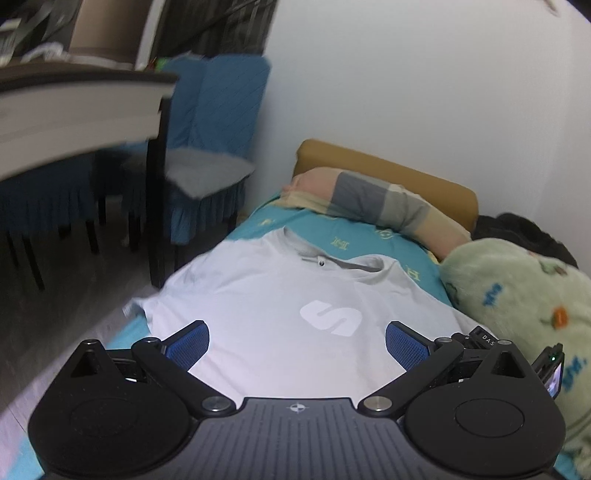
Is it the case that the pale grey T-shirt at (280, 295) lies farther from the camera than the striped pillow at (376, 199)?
No.
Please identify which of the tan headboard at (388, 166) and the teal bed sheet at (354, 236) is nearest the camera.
The teal bed sheet.
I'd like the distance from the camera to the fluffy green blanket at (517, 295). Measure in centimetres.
39.6 centimetres.
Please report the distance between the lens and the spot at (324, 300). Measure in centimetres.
46.4 centimetres.
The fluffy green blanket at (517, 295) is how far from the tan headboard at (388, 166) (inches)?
32.3 inches.
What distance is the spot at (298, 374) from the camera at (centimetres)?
32.2 centimetres.
